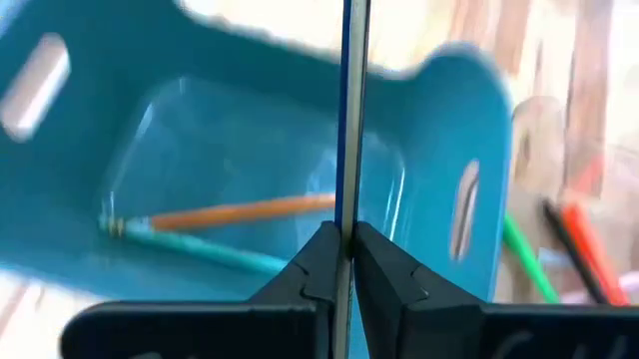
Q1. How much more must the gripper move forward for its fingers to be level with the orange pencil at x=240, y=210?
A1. 0.152 metres.

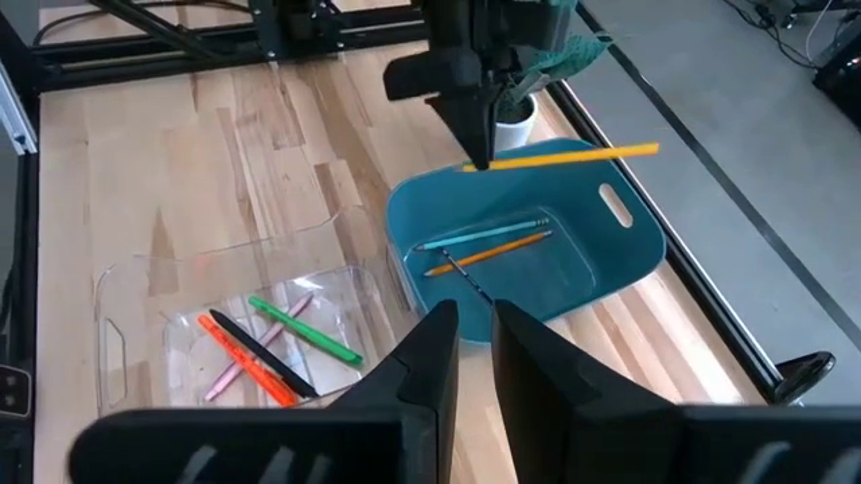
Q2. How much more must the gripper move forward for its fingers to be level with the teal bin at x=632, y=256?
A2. 0.364 metres.

